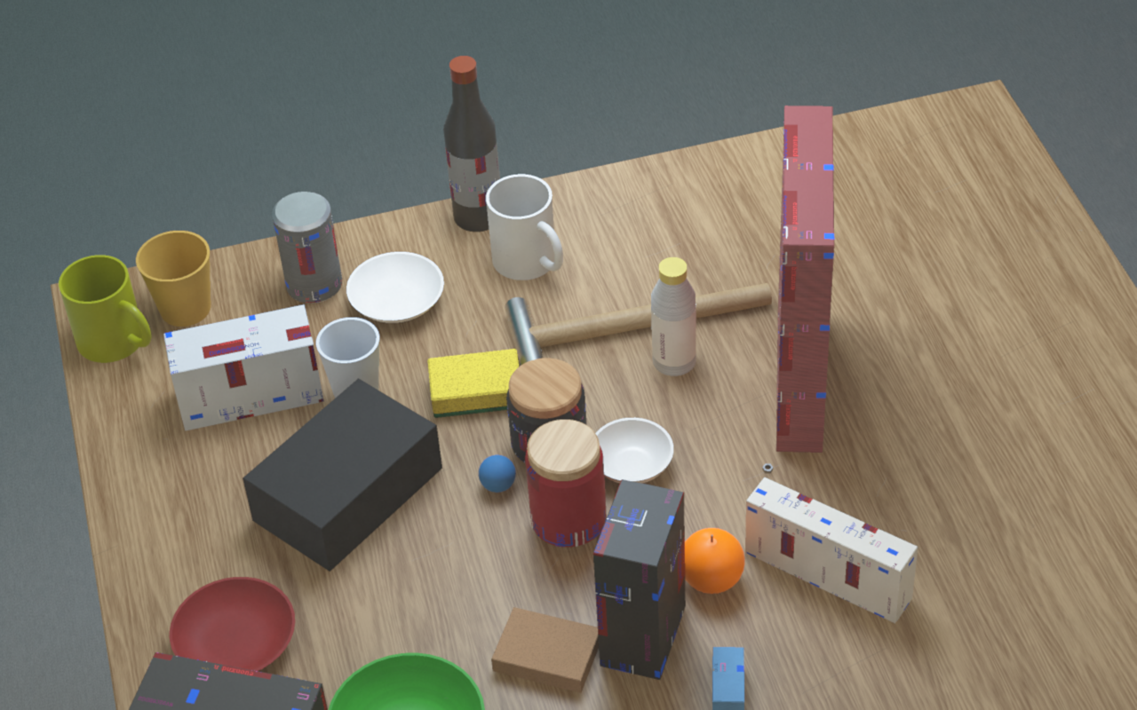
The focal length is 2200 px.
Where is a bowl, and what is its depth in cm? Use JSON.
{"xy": [394, 287], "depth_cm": 255.4}
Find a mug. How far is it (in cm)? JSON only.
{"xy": [103, 309], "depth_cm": 243.7}
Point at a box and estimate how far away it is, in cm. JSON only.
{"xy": [546, 650], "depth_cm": 216.5}
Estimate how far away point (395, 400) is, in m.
2.338
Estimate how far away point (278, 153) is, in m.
3.959
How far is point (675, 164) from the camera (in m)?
2.685
